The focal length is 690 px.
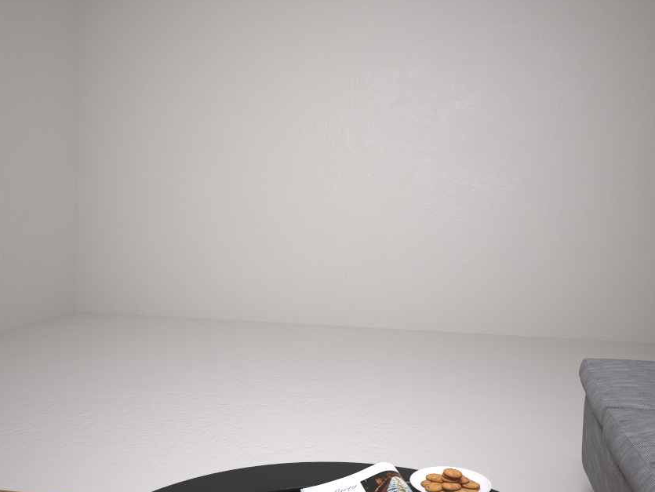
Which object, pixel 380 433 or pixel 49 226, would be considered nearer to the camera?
pixel 380 433

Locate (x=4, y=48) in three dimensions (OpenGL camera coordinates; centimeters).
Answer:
(-244, 150, -532)

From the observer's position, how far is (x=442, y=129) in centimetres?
573

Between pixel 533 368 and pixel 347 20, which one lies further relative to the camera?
pixel 347 20

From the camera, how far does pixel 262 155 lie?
6.04 m

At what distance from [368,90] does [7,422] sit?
3.80 metres

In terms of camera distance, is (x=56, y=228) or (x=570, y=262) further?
(x=56, y=228)

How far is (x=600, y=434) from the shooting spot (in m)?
2.16

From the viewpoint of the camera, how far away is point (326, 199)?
5.95 m

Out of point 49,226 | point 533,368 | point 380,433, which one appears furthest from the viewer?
point 49,226

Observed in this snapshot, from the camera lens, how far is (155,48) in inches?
243

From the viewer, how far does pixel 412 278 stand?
5848 millimetres

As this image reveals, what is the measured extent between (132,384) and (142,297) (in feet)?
8.06

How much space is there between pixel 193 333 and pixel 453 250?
2210mm

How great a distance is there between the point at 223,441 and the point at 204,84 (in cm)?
386

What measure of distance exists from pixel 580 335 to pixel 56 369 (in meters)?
3.93

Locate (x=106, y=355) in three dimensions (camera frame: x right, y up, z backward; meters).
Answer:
(-1.47, -0.72, -4.68)

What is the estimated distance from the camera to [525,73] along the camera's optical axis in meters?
5.58

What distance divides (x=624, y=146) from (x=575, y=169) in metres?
0.42

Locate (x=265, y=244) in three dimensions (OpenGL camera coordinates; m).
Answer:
(-0.54, 0.01, -6.08)

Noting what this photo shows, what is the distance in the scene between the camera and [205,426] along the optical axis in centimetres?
324

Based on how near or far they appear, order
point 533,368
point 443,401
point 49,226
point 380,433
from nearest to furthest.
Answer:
point 380,433 < point 443,401 < point 533,368 < point 49,226

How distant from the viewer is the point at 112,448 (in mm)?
2936
